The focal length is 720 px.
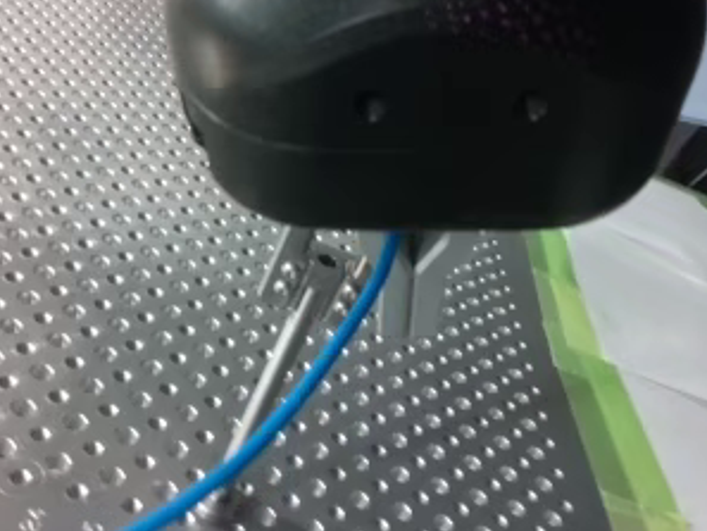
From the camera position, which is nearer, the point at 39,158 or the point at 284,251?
the point at 284,251

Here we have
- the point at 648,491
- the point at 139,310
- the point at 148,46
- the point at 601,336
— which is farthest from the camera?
the point at 148,46

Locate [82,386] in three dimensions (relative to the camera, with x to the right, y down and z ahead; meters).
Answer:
(-0.113, 0.051, 0.301)

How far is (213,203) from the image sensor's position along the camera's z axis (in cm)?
44.5

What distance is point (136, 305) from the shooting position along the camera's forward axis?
0.348 metres

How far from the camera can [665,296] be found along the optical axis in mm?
633

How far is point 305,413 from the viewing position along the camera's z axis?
336mm

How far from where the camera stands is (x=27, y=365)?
29.7 cm

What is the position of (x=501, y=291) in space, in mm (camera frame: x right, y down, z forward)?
(102, 18, 498)

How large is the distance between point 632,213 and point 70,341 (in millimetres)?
614

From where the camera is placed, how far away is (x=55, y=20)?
55.5 cm

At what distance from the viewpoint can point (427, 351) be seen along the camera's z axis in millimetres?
412

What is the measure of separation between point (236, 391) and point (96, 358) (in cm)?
6.3

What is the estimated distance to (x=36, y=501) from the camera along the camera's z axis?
0.253 metres

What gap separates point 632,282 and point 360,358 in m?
0.335
